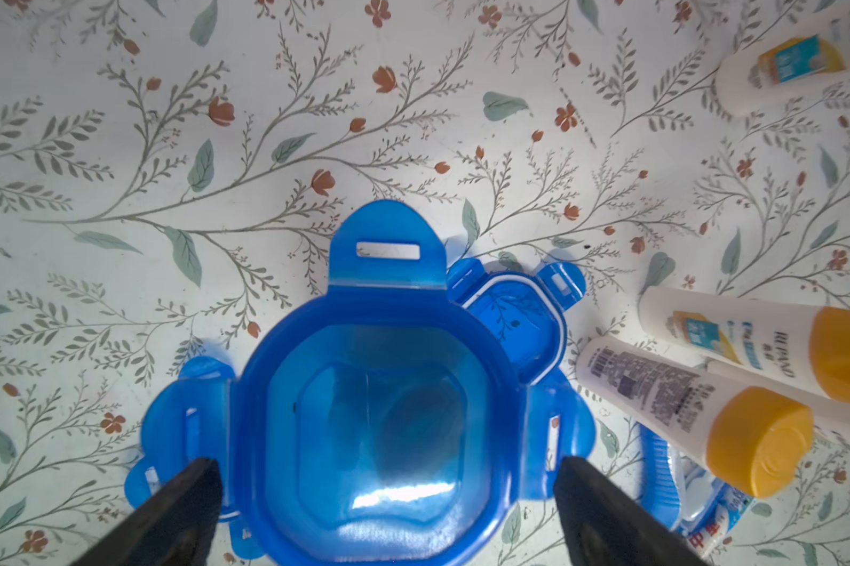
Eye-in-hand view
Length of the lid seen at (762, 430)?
approx. 41 mm
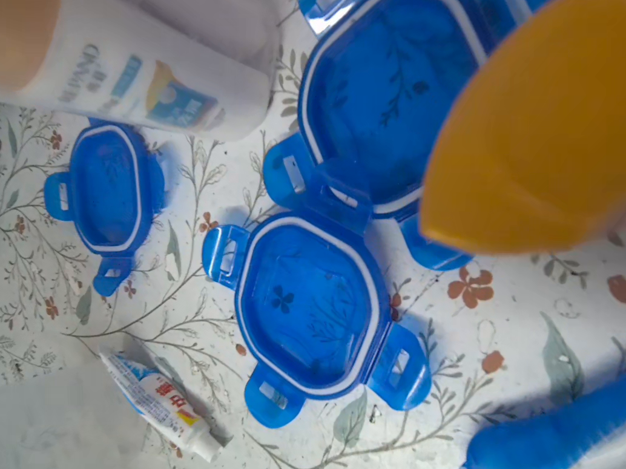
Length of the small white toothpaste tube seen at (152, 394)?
approx. 101 mm
